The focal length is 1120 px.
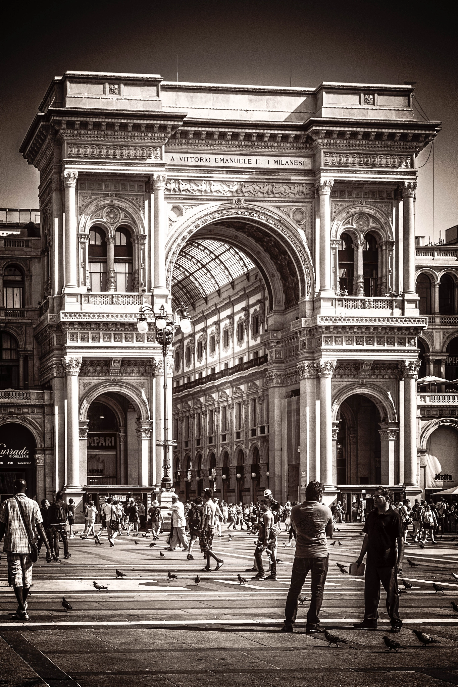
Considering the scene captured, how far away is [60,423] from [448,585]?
3655 centimetres

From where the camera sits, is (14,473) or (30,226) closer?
(14,473)

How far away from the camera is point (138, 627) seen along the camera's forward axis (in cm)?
1488

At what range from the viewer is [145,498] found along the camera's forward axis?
55.1 m

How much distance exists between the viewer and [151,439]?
187 ft

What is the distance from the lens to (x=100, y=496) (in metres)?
54.9

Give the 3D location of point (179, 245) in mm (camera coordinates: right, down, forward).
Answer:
(-2584, -5107, 58375)

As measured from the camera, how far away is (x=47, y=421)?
57844 mm

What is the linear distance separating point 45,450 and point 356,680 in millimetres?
47751

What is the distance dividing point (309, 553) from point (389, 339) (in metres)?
45.0

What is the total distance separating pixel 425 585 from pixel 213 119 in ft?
130

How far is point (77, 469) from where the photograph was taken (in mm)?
54844

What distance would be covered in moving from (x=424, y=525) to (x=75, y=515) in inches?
817

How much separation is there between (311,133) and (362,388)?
44.9 ft

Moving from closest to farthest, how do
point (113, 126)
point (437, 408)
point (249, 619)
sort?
point (249, 619), point (113, 126), point (437, 408)

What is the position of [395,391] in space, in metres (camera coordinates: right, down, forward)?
(8.85, 2.57, 59.81)

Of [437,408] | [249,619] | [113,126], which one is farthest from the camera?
[437,408]

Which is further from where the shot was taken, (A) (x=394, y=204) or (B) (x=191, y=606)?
(A) (x=394, y=204)

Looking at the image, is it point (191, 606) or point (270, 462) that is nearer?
point (191, 606)

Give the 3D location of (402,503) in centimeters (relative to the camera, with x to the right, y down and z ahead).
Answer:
(711, 655, 4609)

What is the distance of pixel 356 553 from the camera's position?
109 feet

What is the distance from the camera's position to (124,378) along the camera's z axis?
189 ft

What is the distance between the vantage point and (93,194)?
5697 cm
